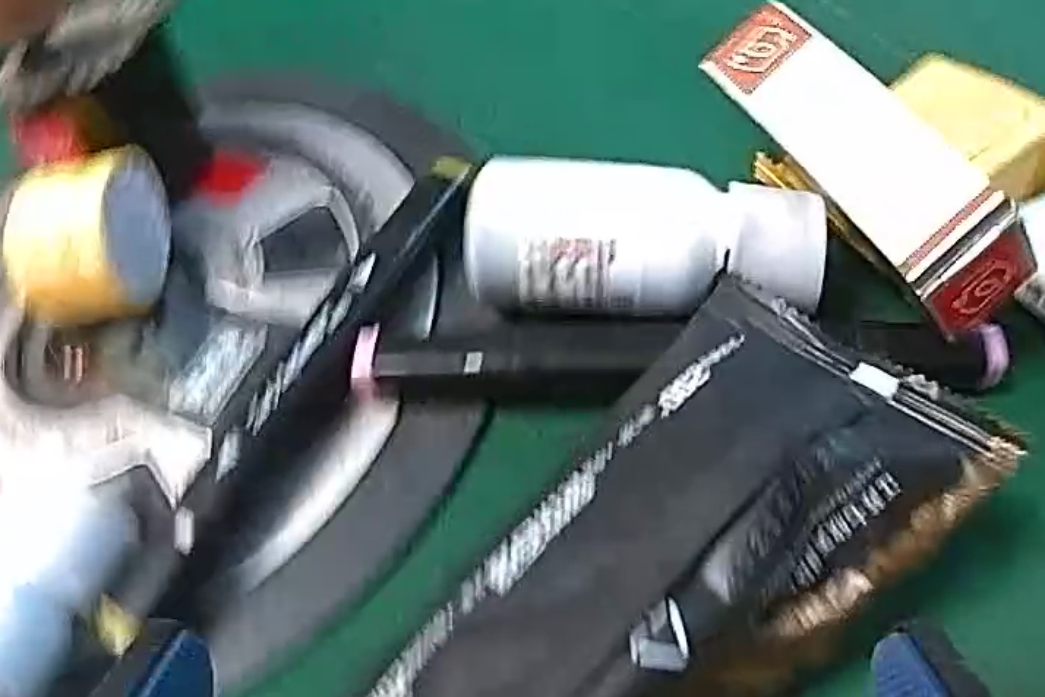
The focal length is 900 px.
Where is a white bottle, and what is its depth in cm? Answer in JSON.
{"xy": [618, 259], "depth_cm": 19.5}
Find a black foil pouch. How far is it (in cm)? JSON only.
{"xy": [665, 593], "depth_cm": 14.0}
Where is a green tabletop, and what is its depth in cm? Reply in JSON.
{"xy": [691, 10], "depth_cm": 30.3}
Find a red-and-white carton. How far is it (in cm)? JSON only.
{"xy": [867, 155], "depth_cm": 18.3}
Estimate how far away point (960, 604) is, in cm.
16.5
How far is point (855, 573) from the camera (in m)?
0.15
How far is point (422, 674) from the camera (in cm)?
14.3
